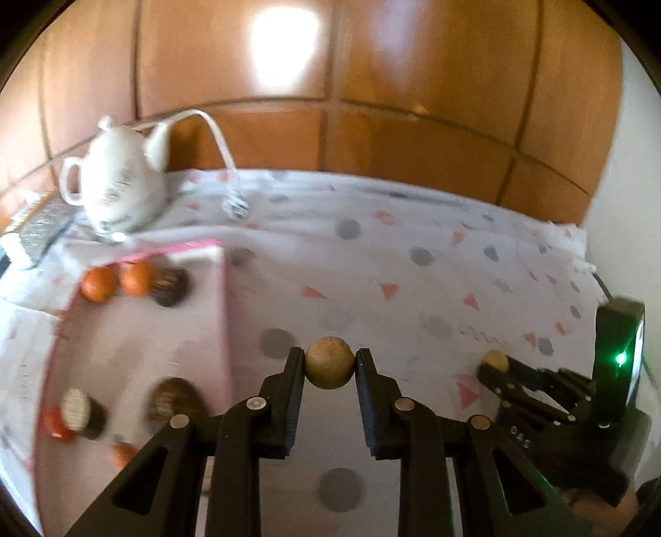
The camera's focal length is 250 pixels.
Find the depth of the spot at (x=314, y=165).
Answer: The camera is 418 mm from the spot at (x=314, y=165).
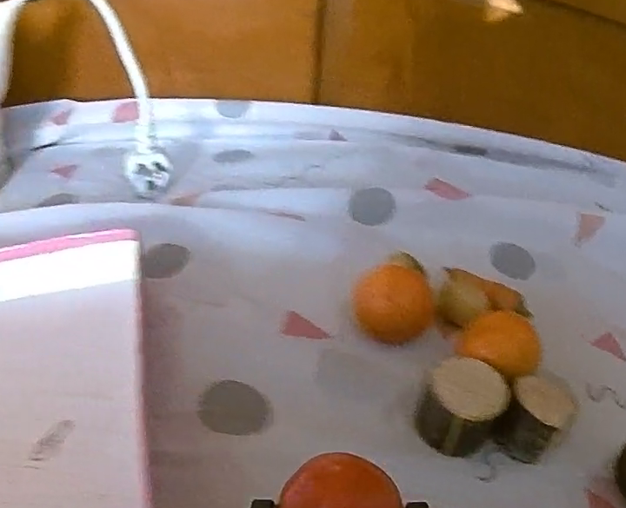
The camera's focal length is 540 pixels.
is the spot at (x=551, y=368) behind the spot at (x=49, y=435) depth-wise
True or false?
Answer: true
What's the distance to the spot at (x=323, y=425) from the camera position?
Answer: I'd say 211 mm.
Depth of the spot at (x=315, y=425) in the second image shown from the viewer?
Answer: I'd estimate 211 mm.
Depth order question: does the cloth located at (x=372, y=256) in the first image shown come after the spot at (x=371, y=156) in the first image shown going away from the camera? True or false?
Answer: false
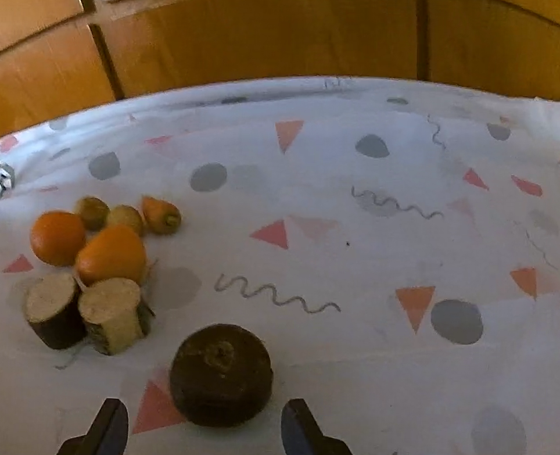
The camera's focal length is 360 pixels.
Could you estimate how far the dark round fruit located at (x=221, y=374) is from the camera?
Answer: About 123 mm from the camera.
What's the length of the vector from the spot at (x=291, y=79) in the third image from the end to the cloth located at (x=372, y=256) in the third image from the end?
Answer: They're about 321 mm apart.
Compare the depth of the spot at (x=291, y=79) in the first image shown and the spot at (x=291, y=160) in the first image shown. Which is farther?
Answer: Farther: the spot at (x=291, y=160) in the first image shown
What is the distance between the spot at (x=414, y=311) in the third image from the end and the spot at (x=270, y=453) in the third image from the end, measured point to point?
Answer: Straight line: 212 mm.
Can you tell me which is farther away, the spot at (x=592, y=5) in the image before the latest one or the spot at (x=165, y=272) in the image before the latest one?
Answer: The spot at (x=592, y=5) in the image before the latest one lies farther out.
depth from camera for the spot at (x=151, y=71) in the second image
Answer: The depth is 463 mm.
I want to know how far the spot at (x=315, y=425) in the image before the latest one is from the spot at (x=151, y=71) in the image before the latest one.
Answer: I get 382 mm.
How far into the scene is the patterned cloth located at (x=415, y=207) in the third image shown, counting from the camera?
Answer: About 239 mm.
